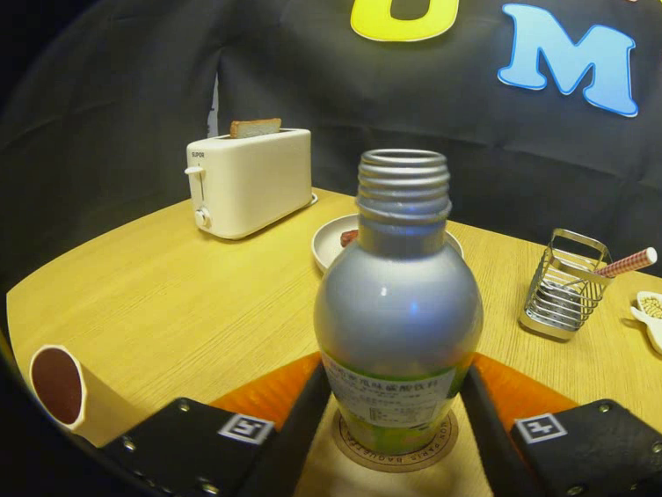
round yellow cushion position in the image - Round yellow cushion not found.
white toaster pixel - (250,181)
depth of the round cork coaster - 13.8 cm.
pixel of the white plate - (332,241)
